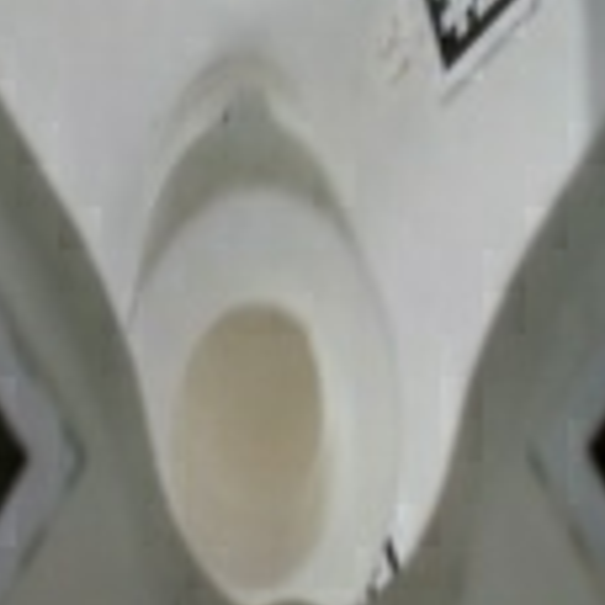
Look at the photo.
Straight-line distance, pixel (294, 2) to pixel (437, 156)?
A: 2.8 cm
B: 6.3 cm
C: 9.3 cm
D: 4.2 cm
D
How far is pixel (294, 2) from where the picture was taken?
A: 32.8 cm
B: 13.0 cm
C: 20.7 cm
C
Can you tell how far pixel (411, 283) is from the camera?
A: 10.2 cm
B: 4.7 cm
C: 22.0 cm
C
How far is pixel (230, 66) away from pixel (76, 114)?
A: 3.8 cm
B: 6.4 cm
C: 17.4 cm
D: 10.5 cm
A
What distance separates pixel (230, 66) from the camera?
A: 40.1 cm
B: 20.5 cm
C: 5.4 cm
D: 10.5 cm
B
